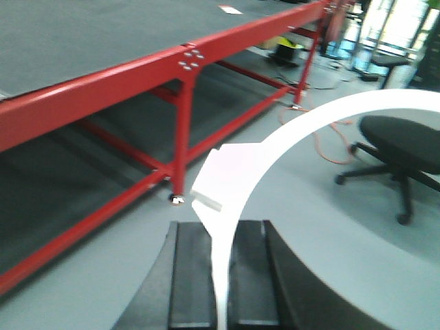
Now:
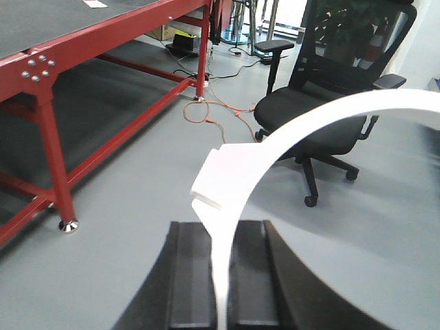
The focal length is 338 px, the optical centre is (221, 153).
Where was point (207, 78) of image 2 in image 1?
[304, 88]
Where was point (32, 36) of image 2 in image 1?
[186, 33]
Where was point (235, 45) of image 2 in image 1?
[334, 59]
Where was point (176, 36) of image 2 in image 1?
[280, 46]
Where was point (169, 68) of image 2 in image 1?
[269, 75]
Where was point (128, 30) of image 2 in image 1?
[255, 35]
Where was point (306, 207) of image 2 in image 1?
[398, 225]
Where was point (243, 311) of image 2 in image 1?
on the gripper
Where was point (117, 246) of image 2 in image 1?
hidden
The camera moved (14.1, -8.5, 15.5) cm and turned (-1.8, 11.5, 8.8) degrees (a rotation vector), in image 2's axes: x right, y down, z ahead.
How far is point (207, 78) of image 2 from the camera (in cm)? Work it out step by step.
In image 1: (304, 88)
Lens distortion: small
Without the rotation = (304, 88) rotated by (1.8, -11.5, -8.8) degrees = (224, 72)
Parallax in x = 224 − 207 = 17 px
Pixels from centre = 224 − 221 = 3 px
Depth = (focal length × move right − pixels from centre × move ahead) ÷ parallax = (338 × 14.1 − 3 × 15.5) ÷ 17 = (4765.8 − 46.5) ÷ 17 = 4719.3 ÷ 17 = 277.6 cm
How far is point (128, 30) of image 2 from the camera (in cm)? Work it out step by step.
In image 1: (255, 35)
Lens distortion: small
Without the rotation = (255, 35) rotated by (1.8, -11.5, -8.8) degrees = (168, 24)
Parallax in x = 168 − 128 = 40 px
Pixels from centre = 168 − 221 = -53 px
Depth = (focal length × move right − pixels from centre × move ahead) ÷ parallax = (338 × 14.1 − (-53) × 15.5) ÷ 40 = (4765.8 − (-821.5)) ÷ 40 = 5587.3 ÷ 40 = 139.7 cm
